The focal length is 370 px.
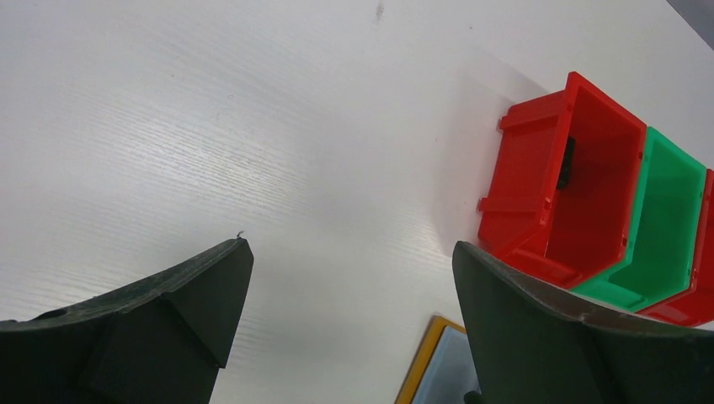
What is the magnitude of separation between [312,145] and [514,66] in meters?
0.246

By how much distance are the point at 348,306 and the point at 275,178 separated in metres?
0.122

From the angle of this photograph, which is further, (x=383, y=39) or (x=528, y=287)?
(x=383, y=39)

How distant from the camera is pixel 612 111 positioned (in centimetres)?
33.8

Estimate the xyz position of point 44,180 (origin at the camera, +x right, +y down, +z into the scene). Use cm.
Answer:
(-19.6, -1.6, 22.3)

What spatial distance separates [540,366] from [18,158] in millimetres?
289

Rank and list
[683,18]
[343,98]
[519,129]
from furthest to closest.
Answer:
1. [683,18]
2. [519,129]
3. [343,98]

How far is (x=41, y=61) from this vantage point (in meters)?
0.223

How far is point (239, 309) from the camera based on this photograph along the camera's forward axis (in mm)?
137

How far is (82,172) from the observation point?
0.231m

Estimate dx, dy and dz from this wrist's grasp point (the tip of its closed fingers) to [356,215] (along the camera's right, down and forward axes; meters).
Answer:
(0.000, -0.008, 0.162)

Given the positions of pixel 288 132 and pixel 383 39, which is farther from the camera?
pixel 383 39

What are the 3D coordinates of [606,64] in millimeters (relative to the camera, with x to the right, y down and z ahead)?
(309, -180, 457)

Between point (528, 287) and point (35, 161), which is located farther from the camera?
point (35, 161)

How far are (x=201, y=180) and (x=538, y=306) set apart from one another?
24.1cm

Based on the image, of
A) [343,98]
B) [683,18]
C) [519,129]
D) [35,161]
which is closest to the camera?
[35,161]

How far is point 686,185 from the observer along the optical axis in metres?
0.412

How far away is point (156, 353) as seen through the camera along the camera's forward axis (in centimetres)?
8.3

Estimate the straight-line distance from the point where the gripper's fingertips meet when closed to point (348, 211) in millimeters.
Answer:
160

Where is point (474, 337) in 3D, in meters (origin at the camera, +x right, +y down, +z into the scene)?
(0.037, 0.043, 0.119)

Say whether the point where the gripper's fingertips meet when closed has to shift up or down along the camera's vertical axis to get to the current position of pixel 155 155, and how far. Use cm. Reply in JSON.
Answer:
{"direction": "up", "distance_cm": 5.1}

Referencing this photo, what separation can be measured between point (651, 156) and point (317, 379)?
1.352ft

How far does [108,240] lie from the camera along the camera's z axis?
0.776ft

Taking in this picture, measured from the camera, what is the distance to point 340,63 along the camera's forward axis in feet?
1.006

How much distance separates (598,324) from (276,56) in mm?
281

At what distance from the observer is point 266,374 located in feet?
0.914

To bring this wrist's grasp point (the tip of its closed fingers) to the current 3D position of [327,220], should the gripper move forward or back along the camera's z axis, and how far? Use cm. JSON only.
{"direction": "forward", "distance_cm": 15.1}
